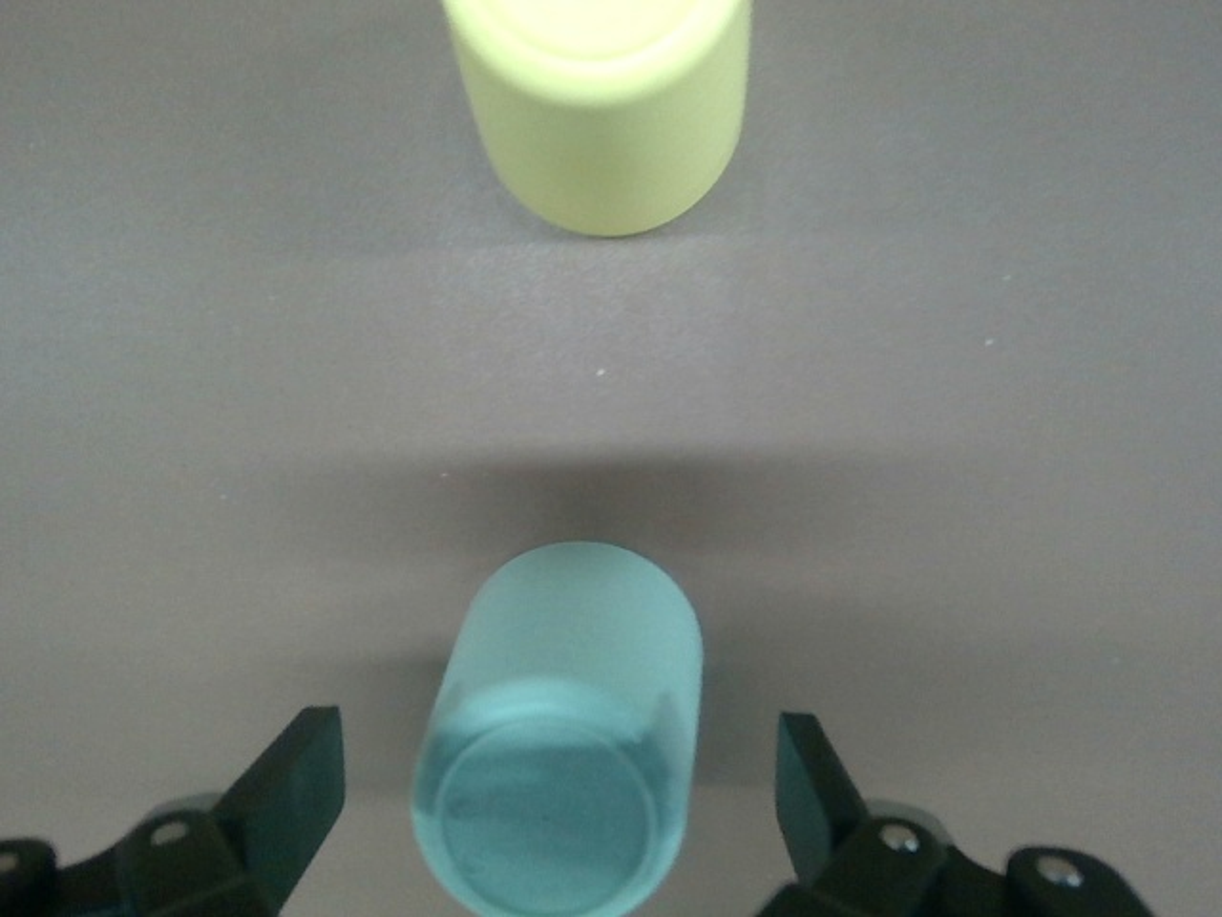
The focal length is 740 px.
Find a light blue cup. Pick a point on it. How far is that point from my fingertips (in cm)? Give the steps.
Where the fingertips would meet: at (567, 730), depth ≈ 16.4 cm
Light blue cup: at (554, 772), depth ≈ 13.9 cm
Forward = object depth − fingertip depth = 13.9 − 16.4 = -2.5 cm
Right of the fingertips ≈ -0.1 cm
Down from the fingertips ≈ -0.1 cm
Total distance = √(forward² + right² + down²) = √((-2.5)² + (-0.1)² + (-0.1)²) = 2.5 cm
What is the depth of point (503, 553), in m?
0.224
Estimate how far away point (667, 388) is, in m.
0.217
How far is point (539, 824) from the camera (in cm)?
14.1
